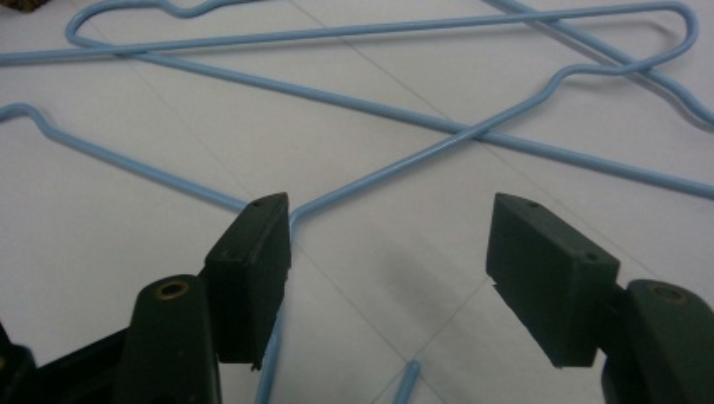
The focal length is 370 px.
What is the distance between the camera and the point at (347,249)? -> ~153 mm.
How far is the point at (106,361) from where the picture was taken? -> ~62 mm.
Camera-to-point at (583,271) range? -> ~68 mm.
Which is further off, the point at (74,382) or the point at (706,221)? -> The point at (706,221).
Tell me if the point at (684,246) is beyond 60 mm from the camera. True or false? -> True.
